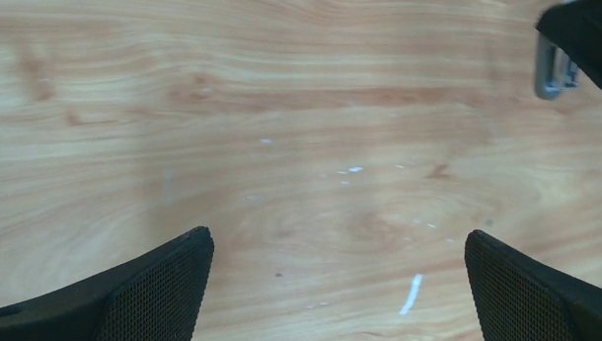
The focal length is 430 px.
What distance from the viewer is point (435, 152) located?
13.47 inches

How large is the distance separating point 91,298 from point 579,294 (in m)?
0.100

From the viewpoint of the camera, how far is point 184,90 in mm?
287

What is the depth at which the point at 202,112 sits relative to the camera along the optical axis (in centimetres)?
28.9

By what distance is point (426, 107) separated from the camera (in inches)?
13.53

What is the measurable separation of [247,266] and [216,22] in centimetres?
16.6

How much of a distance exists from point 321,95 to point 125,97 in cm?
13.0

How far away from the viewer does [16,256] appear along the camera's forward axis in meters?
0.250

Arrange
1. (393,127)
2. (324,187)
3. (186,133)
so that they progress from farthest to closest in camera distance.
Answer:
1. (393,127)
2. (324,187)
3. (186,133)

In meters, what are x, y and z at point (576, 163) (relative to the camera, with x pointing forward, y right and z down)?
(0.392, 0.269, -0.007)

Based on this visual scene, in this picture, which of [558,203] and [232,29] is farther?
[558,203]

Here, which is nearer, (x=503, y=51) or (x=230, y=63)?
(x=230, y=63)

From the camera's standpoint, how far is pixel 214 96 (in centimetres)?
29.2

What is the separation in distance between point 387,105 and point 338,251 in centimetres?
12.0

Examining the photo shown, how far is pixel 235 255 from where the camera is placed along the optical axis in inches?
11.25

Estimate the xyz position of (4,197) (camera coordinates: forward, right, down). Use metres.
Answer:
(0.251, -0.165, 0.015)

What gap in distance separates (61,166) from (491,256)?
243 millimetres

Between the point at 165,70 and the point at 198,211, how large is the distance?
9.3 centimetres

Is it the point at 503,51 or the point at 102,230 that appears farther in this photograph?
the point at 503,51

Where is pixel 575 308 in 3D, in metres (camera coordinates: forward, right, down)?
(0.076, 0.053, 0.027)

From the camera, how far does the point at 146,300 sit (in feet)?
0.341

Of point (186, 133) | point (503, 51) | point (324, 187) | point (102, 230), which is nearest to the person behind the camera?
point (102, 230)

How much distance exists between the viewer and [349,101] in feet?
1.059
